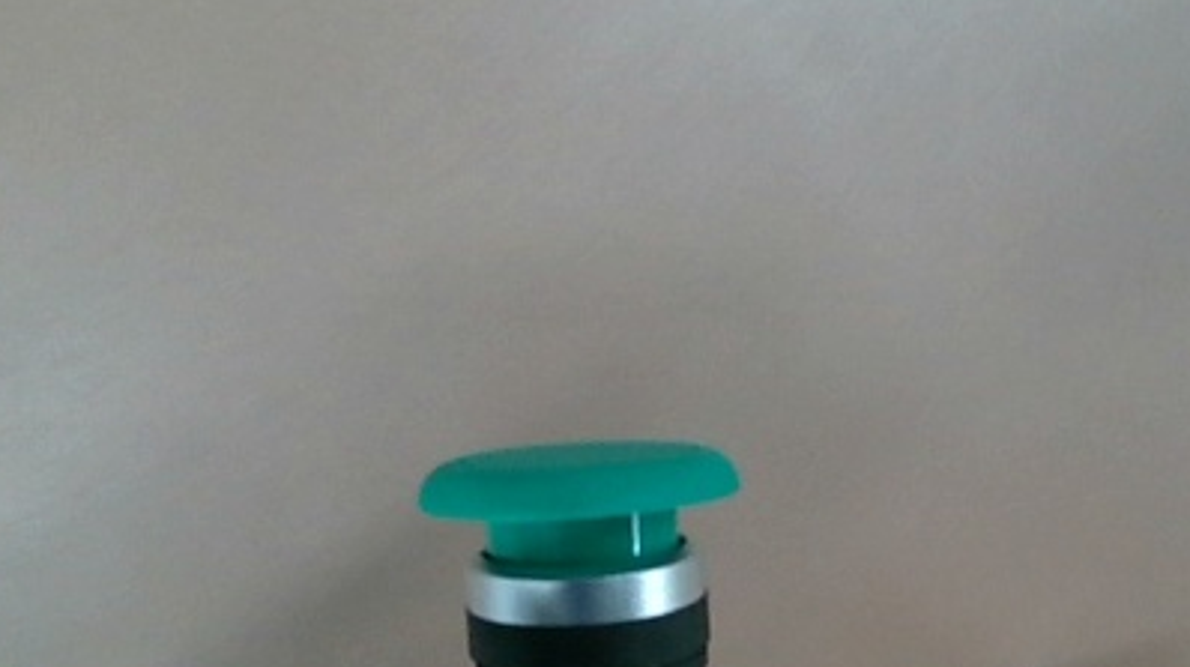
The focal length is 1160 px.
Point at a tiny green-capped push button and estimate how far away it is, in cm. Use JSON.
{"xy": [587, 506], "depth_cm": 13.0}
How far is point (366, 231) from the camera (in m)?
0.352
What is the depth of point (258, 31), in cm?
33.5
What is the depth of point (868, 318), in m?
0.362
